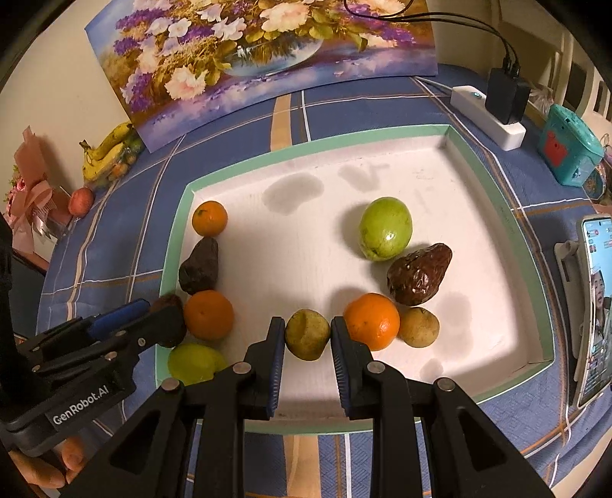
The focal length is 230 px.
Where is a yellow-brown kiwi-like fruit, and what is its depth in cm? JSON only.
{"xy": [307, 334], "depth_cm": 10.6}
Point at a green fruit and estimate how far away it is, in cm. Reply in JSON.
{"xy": [385, 229], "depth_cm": 14.0}
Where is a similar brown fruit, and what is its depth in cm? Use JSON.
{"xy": [419, 326], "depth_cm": 12.1}
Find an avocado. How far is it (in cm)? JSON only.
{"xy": [419, 274], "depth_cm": 12.6}
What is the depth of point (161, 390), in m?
0.060
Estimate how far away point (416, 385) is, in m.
0.069
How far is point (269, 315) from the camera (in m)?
0.171
